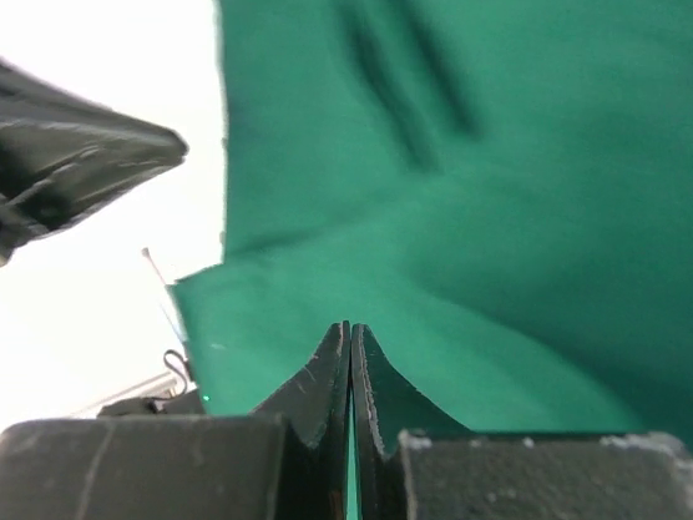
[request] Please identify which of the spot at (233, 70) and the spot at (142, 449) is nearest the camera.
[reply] spot at (142, 449)
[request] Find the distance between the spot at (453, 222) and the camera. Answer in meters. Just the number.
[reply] 0.165
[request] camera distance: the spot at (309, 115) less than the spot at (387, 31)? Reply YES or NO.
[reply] NO.
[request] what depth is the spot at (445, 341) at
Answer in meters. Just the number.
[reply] 0.191
